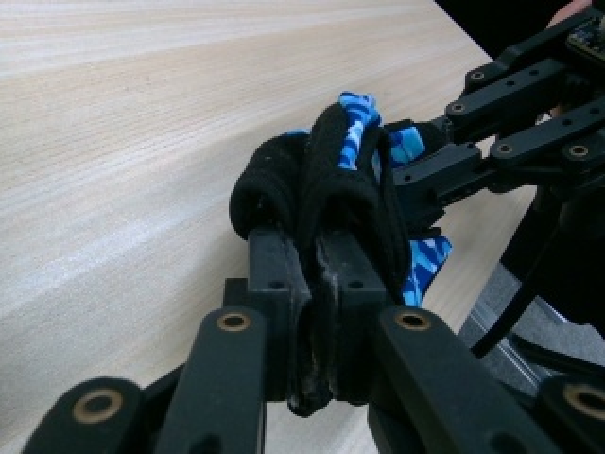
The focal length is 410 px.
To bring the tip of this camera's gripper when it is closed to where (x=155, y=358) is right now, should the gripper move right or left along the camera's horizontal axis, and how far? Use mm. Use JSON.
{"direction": "left", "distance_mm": 43}

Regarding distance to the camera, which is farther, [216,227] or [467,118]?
[467,118]

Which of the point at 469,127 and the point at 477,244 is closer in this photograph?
the point at 469,127

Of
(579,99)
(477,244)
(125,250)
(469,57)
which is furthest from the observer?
(469,57)

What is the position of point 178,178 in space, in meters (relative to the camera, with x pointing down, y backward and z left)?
(-0.019, -0.158, 0.049)

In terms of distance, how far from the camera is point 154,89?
6.90 inches

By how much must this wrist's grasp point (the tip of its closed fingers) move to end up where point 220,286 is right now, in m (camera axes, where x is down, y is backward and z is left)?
(0.014, -0.030, 0.028)

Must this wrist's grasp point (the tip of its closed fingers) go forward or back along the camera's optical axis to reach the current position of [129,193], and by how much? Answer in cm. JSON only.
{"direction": "forward", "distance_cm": 2.9}

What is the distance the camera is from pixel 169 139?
0.166 m

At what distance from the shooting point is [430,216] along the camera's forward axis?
16.8 centimetres

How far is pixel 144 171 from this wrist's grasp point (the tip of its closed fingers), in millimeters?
76

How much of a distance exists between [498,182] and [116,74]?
6.33 inches

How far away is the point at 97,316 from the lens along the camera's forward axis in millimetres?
116

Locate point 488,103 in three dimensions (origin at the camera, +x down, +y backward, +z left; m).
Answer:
(-0.051, -0.177, -0.077)

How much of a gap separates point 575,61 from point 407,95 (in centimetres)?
13.1

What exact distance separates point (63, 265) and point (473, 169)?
0.483 feet

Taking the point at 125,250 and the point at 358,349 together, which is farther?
the point at 125,250

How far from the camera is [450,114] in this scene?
181 millimetres

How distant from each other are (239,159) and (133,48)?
72 millimetres

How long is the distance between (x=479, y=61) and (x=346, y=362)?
1.477 ft

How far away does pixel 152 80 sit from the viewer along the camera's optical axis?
178 millimetres

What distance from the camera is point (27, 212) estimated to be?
0.394 feet

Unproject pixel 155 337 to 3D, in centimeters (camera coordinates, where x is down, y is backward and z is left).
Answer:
(3.4, -12.3, 4.5)

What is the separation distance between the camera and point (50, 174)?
0.130 metres

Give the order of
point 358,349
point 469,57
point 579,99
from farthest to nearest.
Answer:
point 469,57 > point 579,99 > point 358,349

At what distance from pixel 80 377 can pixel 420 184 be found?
5.11 inches

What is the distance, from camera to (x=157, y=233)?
0.141 m
